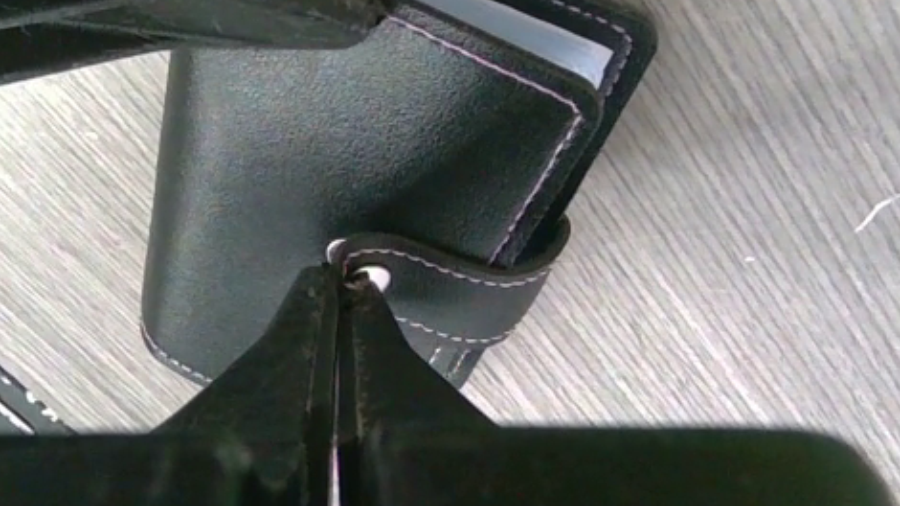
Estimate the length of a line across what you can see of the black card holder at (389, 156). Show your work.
True size: about 7.6 cm
Edge pixels: (167, 104), (560, 252)
Size in the image = sqrt((560 - 167)^2 + (252 - 104)^2) = 420 px
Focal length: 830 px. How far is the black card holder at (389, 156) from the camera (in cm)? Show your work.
Distance = focal length * true size / size in the image = 830 * 7.6 / 420 = 15.0 cm
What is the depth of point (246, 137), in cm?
14.7
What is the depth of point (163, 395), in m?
0.246
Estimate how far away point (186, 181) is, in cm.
15.7
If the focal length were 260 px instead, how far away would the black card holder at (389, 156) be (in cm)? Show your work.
Distance = focal length * true size / size in the image = 260 * 7.6 / 420 = 4.7 cm
